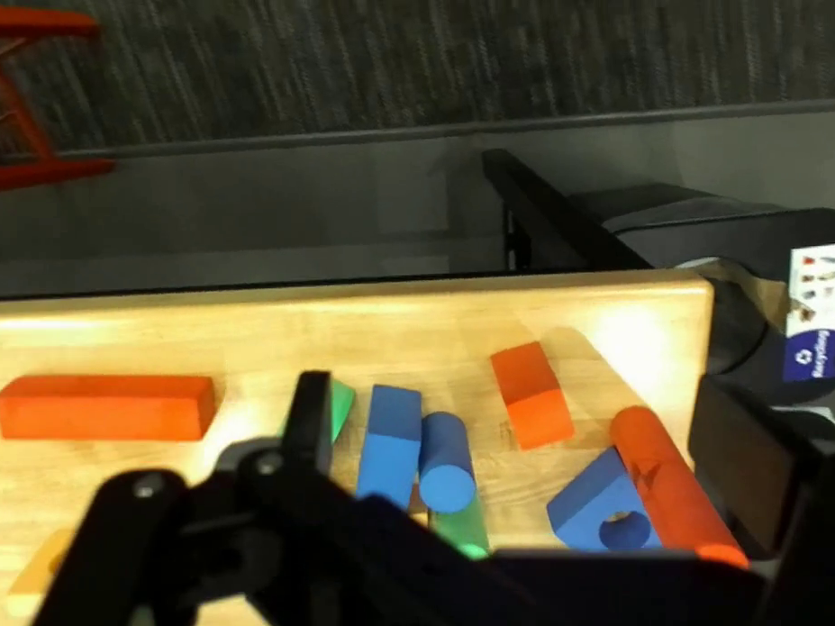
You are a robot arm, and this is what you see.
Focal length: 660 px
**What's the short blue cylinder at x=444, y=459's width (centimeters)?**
3.5 cm, roughly.

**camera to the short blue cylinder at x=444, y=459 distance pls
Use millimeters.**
Maybe 441 mm.

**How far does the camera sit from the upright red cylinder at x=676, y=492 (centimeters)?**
Its depth is about 40.2 cm.

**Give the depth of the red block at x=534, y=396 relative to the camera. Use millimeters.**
415 mm.

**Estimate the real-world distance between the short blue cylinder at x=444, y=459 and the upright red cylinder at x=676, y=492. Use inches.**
Estimated: 5.7 in.

